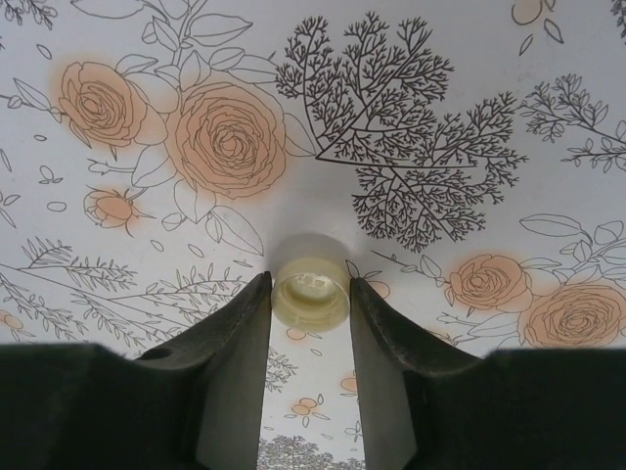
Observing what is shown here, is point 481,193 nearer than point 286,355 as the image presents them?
Yes

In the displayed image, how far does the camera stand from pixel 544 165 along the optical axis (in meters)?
0.117

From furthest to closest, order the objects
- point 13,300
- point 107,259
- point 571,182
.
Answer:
1. point 13,300
2. point 107,259
3. point 571,182

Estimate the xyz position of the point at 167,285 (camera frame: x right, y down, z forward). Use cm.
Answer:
(-6.2, 2.2, 16.2)

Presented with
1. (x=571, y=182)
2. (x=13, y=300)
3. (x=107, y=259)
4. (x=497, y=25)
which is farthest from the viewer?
(x=13, y=300)

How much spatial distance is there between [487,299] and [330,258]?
6.3 centimetres

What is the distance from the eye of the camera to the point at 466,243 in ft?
0.444

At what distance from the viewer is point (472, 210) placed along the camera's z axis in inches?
5.04

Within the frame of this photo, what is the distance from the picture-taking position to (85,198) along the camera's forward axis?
0.142 metres

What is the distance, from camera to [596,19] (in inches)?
3.75

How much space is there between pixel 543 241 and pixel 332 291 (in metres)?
0.077

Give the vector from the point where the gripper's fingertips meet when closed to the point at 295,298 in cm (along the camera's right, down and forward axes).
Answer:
(-0.6, 0.7, 0.4)

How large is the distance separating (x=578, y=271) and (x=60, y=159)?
18.8 centimetres

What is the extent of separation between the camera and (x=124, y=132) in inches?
4.95

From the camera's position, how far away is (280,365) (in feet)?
0.604

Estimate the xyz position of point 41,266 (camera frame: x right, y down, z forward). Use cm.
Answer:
(-11.8, 1.4, 16.4)

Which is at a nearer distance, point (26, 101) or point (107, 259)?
point (26, 101)

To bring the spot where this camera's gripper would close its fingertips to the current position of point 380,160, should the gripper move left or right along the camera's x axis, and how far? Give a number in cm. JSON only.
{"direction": "right", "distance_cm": 2.2}

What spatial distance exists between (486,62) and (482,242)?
60mm

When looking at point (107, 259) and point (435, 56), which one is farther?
point (107, 259)

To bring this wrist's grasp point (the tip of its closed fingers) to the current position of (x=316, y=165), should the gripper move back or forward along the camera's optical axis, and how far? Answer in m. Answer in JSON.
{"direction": "back", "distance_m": 0.024}

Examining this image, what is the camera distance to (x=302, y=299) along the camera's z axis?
0.153 metres

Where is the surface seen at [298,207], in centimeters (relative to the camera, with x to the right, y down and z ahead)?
(-0.6, -0.9, 13.4)

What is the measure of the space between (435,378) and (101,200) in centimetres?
13.7

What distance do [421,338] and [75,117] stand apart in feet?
0.410

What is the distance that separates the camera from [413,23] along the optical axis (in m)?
0.100

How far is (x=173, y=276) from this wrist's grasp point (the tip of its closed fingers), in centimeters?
5.8
